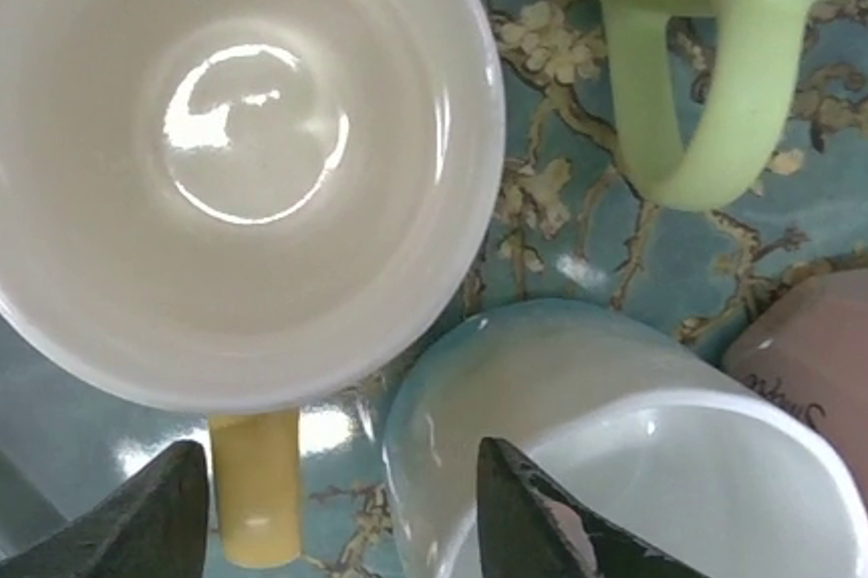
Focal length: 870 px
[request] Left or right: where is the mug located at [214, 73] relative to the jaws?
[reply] Left.
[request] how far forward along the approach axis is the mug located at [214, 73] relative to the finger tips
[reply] Around 3.6 inches.
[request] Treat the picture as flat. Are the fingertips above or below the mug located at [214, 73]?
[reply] Below.
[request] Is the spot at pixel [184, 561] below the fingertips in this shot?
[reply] Yes.
